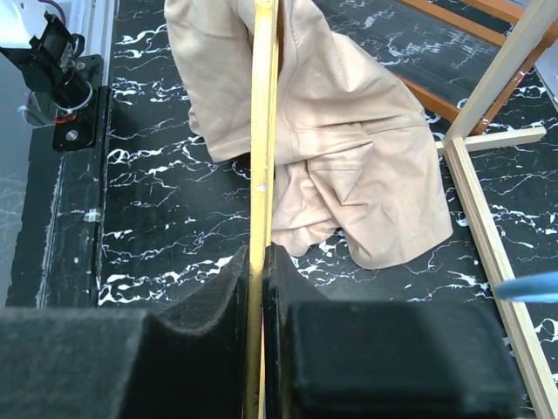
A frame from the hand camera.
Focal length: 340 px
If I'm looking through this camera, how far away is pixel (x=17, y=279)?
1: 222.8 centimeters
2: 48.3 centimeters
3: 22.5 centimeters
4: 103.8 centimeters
2: 48.3 centimeters
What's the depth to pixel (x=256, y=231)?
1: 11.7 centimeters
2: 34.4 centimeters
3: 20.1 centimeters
1: 11.7 centimeters
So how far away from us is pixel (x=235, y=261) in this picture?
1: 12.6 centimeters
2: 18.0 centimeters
1: 12.6 centimeters
